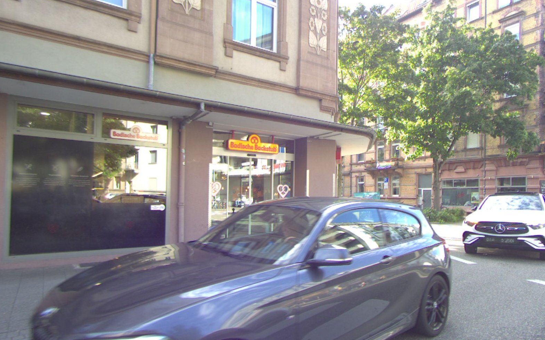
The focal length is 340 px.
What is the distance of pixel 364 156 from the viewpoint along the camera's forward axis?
37.6m

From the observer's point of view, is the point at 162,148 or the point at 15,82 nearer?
the point at 15,82

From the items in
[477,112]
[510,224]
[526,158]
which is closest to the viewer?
[510,224]

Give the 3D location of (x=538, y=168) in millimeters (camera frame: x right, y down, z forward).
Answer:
(18673, -116, 24032)

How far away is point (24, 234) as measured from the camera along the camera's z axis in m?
6.13

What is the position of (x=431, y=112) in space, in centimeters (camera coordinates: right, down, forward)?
(1088, -377, 2362)

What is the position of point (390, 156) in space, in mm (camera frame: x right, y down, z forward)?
(11458, -1279, 33431)

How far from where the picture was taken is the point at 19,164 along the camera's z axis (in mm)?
6184

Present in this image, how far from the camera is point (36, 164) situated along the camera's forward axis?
631cm

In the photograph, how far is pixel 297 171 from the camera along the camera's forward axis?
32.7ft

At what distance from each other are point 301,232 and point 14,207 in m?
5.35

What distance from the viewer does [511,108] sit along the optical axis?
25.7 m

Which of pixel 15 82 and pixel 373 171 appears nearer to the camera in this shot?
pixel 15 82

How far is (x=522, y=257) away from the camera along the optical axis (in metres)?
8.02

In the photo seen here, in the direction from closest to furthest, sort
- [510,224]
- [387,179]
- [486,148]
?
[510,224]
[486,148]
[387,179]

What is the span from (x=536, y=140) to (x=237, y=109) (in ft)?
82.2

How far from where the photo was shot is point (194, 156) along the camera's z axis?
7959 millimetres

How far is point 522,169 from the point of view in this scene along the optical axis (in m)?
24.6

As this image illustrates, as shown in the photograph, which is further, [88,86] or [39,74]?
[88,86]

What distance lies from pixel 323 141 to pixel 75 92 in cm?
639

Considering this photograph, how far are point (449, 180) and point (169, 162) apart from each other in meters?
30.3

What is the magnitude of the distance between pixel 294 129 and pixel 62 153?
5304mm

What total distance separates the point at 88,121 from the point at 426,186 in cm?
3031
